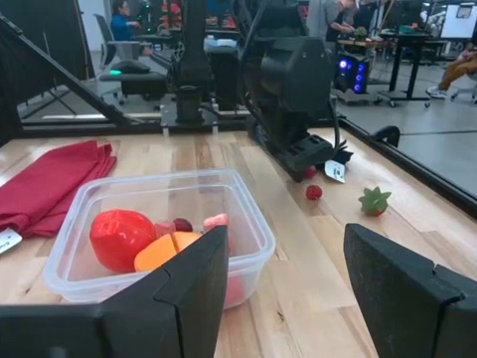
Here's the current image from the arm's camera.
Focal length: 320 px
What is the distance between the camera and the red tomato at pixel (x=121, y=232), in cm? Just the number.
29.4
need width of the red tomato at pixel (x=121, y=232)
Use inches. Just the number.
2.0
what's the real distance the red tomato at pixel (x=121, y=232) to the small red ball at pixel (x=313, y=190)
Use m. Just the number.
0.267
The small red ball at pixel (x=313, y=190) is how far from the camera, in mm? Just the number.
462
